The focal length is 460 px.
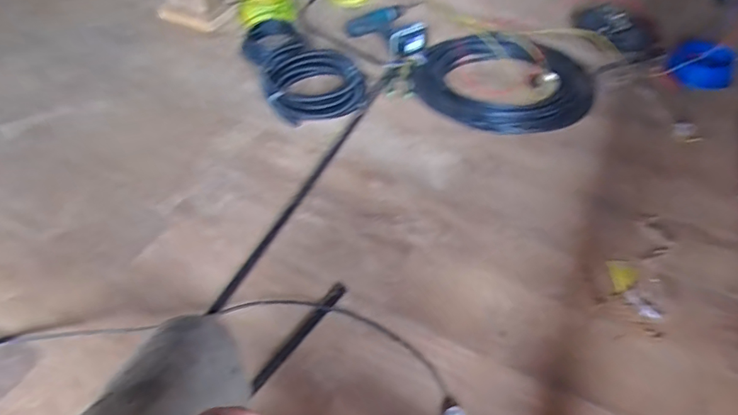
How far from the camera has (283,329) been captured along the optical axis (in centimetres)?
85.0

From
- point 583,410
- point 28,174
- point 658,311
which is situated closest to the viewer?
point 583,410

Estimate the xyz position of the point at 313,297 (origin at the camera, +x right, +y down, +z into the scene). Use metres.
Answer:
(-0.107, 0.176, 0.902)

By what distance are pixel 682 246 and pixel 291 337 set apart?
827 millimetres

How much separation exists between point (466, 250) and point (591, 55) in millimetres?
837

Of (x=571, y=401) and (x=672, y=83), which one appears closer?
(x=571, y=401)

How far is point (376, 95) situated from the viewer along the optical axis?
1264 millimetres

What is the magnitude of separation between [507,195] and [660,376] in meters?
0.47

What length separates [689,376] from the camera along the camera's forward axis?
79.0 cm

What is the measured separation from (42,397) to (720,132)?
1719mm

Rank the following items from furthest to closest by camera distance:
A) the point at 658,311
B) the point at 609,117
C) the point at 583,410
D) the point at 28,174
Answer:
the point at 609,117 → the point at 28,174 → the point at 658,311 → the point at 583,410

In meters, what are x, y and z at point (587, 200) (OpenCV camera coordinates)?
(0.511, -0.015, 1.070)

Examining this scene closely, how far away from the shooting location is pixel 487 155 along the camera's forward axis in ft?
3.75

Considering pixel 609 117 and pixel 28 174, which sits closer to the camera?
pixel 28 174

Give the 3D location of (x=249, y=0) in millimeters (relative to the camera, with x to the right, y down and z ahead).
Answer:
(-346, -597, 1351)

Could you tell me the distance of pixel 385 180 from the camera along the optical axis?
108.8 centimetres

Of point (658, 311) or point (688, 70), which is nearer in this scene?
point (658, 311)

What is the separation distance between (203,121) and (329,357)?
2.224 feet

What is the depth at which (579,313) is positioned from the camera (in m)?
0.88

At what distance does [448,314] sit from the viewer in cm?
88.2

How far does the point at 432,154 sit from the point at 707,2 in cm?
120.2

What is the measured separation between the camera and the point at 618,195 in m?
1.08

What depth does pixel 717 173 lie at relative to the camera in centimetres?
125.4
